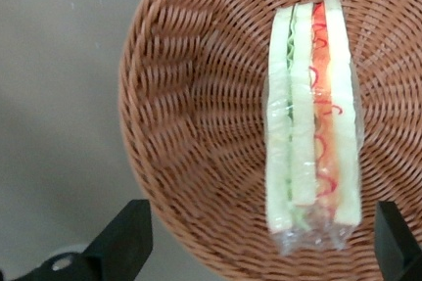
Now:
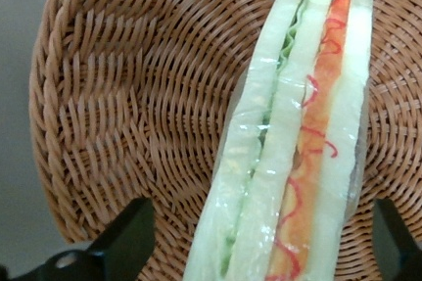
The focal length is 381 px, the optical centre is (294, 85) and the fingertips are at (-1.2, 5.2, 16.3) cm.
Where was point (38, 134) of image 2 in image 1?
[136, 164]
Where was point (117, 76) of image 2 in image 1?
[176, 110]
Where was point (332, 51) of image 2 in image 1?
[321, 46]
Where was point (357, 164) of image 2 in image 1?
[357, 114]
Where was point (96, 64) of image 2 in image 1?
[161, 104]
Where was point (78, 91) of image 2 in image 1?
[154, 127]
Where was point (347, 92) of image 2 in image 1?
[338, 70]
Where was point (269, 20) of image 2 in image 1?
[273, 37]
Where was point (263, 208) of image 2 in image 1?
[303, 155]
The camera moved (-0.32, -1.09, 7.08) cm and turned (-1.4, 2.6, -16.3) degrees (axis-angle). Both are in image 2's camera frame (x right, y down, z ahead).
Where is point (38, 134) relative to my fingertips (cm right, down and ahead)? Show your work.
Same point in image 1: (136, 164)
Lens distortion: small
Without the rotation = (136, 164) rotated by (1.4, -2.6, 16.3) degrees = (101, 105)
Parallax in x = 101 − 38 = 63 px
Pixels from centre = 101 − 294 = -193 px
Depth = (focal length × move right − pixels from centre × move ahead) / parallax = (381 × (-0.32) − (-193) × 7.08) / 63 = (-121.92 − (-1366.44)) / 63 = 1244.52 / 63 = 19.8 cm
Right of the camera = (x − centre x) × depth / focal length = (38 − 294) × 19.8 / 381 = -13.3 cm
Down from the camera = (y − centre y) × depth / focal length = (134 − 85) × 19.8 / 381 = 2.5 cm
Offset = (right, down, depth) − fingertips = (-13.3, 2.5, 19.8) − (-1.2, 5.2, 16.3) = (-12.1, -2.7, 3.5) cm
Between the fingers? no
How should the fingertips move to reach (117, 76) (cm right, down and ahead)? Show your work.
Same point in image 1: (176, 110)
Lens distortion: small
Without the rotation = (176, 110) rotated by (1.4, -2.6, 16.3) degrees = (156, 64)
Parallax in x = 156 − 117 = 39 px
Pixels from centre = 156 − 294 = -138 px
Depth = (focal length × move right − pixels from centre × move ahead) / parallax = (381 × (-0.32) − (-138) × 7.08) / 39 = (-121.92 − (-977.04)) / 39 = 855.12 / 39 = 21.9 cm
Right of the camera = (x − centre x) × depth / focal length = (117 − 294) × 21.9 / 381 = -10.2 cm
Down from the camera = (y − centre y) × depth / focal length = (76 − 85) × 21.9 / 381 = -0.5 cm
Offset = (right, down, depth) − fingertips = (-10.2, -0.5, 21.9) − (-1.2, 5.2, 16.3) = (-9.0, -5.7, 5.6) cm
Between the fingers? no
